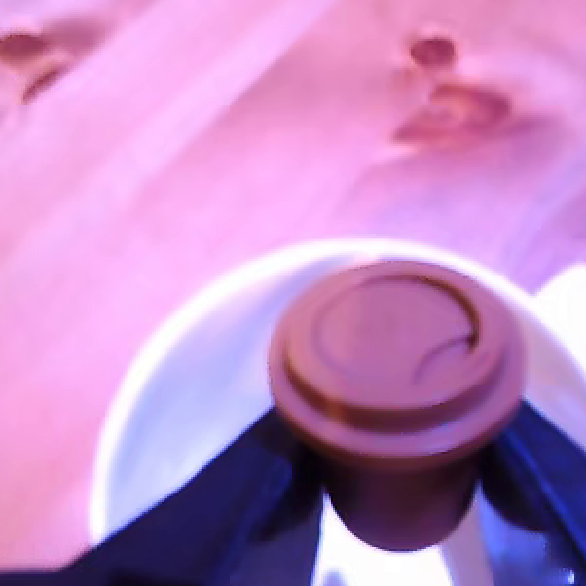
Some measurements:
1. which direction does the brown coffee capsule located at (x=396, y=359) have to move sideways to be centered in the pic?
left
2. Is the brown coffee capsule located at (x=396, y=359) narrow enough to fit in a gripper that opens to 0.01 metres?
nope
